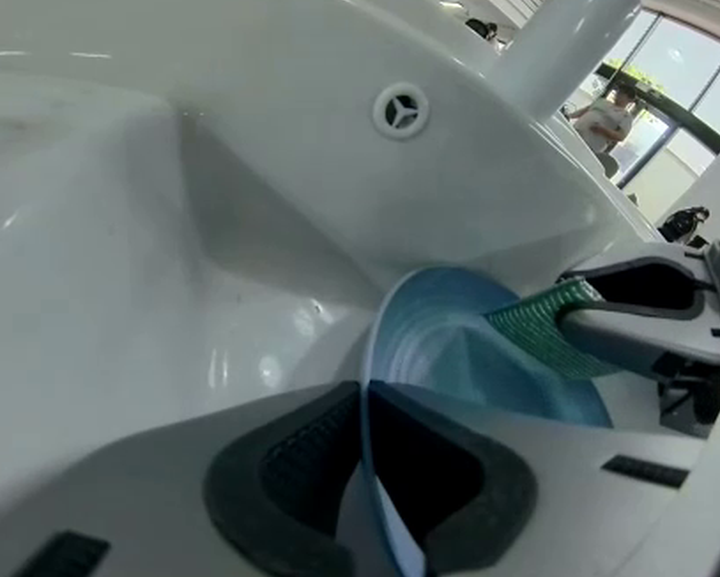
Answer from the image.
Operator: How far away from the viewer does point (273,379) sit? Roughly is fine.
Robot: 14cm
Operator: At what distance from the camera does the scrubber at (545,317) appear? Roughly is fine.
Robot: 15cm
Operator: Ranking point (291,328) and point (262,165) by distance from the camera, which comes out farther?
Robot: Point (291,328)
Operator: Give me the range from the camera to point (130,315). Roughly is fine.
Robot: 9cm
Operator: Distance of point (321,400) from camera < 20cm? Reply YES or NO.
Robot: YES
